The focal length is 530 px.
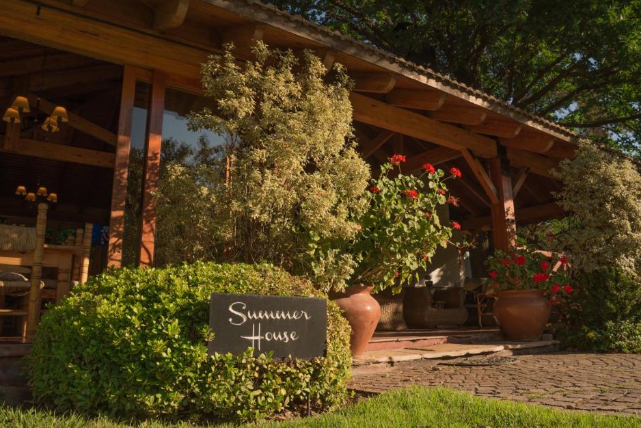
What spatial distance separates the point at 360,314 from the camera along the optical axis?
17.7ft

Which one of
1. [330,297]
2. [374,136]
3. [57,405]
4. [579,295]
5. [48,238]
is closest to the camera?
[57,405]

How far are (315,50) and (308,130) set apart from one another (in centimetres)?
140

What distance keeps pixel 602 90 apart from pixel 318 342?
1423 centimetres

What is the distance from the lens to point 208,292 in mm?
3614

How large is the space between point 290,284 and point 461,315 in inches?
276

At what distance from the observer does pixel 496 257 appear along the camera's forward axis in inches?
329

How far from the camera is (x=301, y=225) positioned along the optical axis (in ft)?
17.3

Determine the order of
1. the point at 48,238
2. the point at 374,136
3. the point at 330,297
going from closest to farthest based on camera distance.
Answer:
the point at 330,297 < the point at 374,136 < the point at 48,238

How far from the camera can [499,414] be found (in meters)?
3.45

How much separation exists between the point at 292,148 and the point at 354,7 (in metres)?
9.53

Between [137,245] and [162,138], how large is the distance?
1.30m

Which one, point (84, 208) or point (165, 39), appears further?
point (84, 208)

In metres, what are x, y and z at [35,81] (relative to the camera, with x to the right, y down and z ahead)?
(-4.84, -2.26, 9.06)

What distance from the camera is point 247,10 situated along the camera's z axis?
549 centimetres

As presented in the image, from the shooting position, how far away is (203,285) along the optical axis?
147 inches

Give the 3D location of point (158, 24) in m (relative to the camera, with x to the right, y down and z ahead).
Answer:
(-1.73, -2.02, 5.67)

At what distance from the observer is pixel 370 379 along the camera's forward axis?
519cm

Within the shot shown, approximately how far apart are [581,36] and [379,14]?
5.06 meters

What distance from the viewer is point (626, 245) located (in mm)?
8200

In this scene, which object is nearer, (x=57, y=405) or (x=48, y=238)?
(x=57, y=405)

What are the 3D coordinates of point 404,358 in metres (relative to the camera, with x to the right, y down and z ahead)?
(0.95, 1.63, 5.93)

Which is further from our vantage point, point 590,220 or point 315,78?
point 590,220
